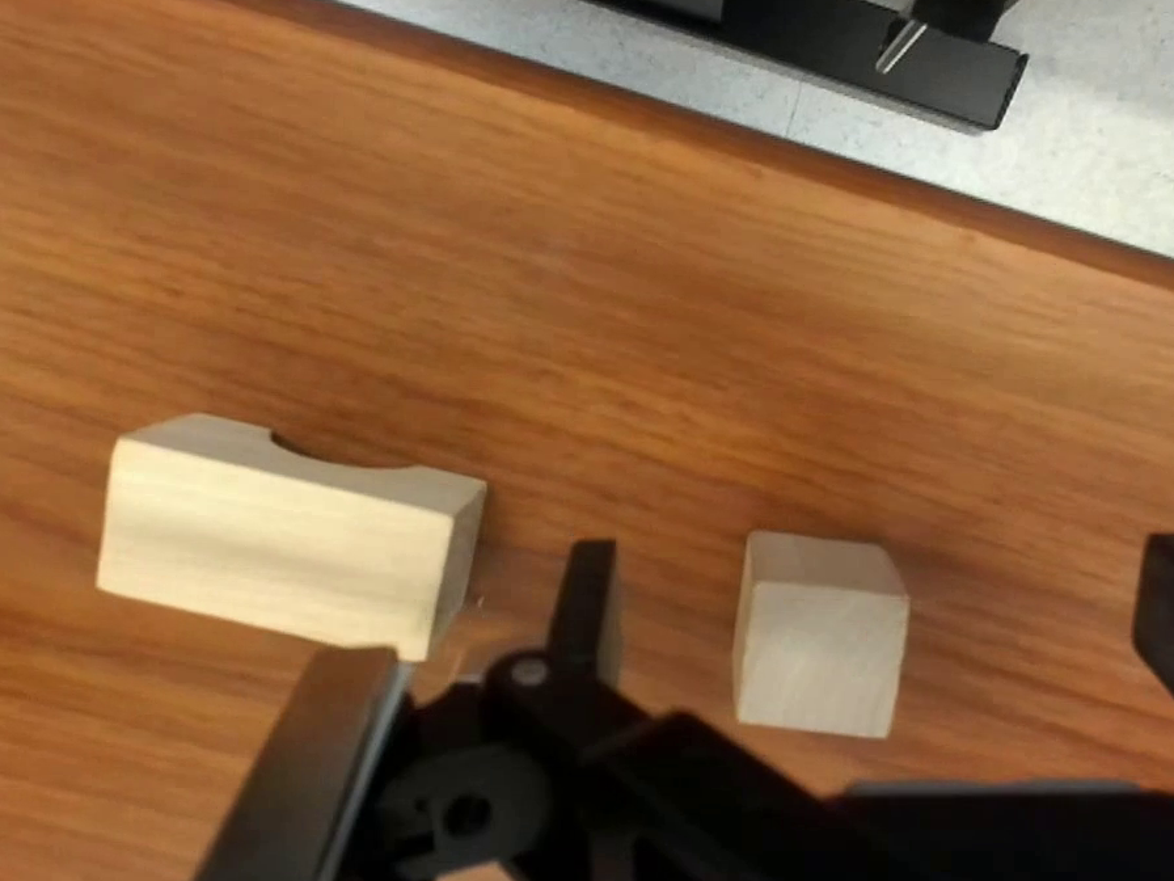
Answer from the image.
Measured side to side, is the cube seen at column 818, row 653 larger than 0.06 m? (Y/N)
N

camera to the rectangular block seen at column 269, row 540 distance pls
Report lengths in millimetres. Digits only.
182

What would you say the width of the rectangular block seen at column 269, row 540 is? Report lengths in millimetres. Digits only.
34

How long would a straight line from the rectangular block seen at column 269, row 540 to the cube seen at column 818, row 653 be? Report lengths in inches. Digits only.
4.2

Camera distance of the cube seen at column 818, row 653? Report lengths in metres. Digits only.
0.181

